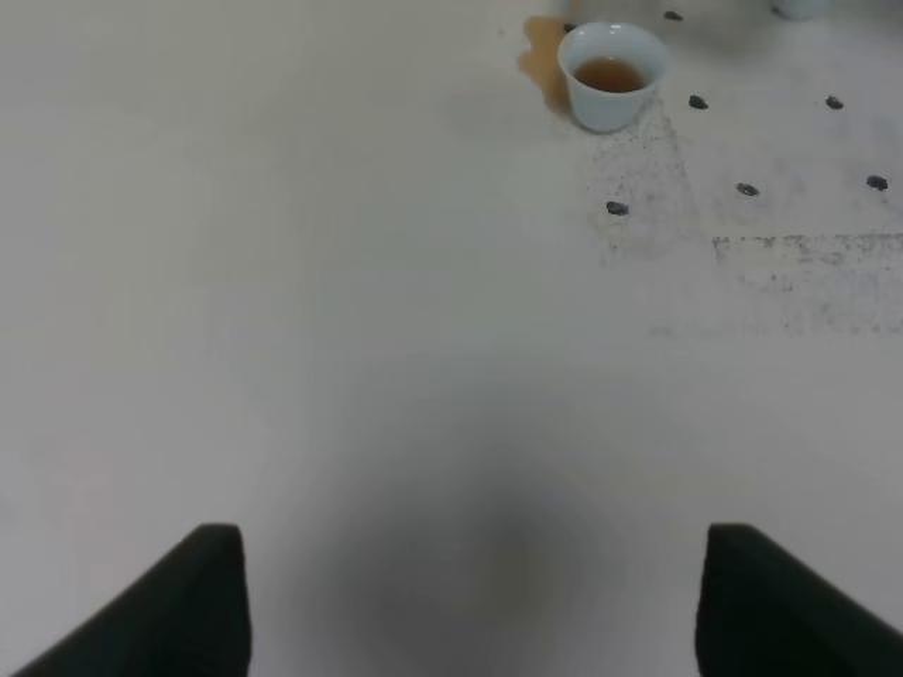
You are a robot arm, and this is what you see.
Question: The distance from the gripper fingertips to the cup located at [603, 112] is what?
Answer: 14.6 inches.

